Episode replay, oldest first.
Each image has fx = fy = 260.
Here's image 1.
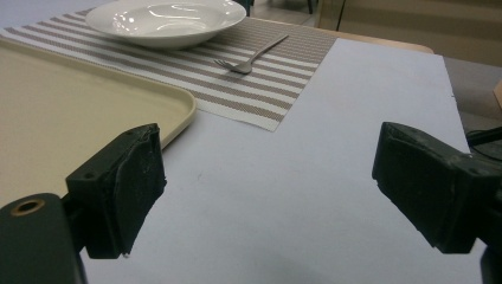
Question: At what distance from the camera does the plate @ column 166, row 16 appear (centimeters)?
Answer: About 42 cm.

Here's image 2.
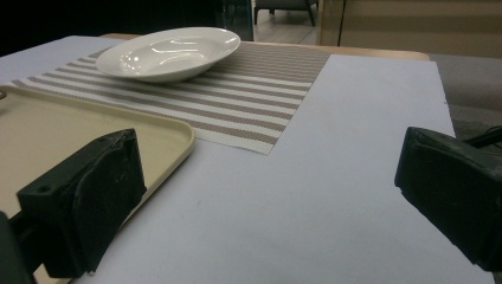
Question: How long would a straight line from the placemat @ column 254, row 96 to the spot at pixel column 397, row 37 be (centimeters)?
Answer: About 137 cm.

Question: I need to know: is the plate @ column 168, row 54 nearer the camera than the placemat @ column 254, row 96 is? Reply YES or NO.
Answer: NO.

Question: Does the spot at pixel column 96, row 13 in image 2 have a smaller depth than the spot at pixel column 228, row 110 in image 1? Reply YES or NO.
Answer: NO.

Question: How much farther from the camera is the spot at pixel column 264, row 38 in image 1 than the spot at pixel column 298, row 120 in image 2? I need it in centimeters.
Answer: 12 cm.

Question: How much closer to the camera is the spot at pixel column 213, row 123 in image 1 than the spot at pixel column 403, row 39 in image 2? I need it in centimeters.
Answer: 111 cm.

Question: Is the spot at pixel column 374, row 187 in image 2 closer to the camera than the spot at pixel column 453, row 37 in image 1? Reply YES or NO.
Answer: YES.

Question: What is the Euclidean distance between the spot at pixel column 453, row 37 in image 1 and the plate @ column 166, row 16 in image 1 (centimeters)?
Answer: About 144 cm.

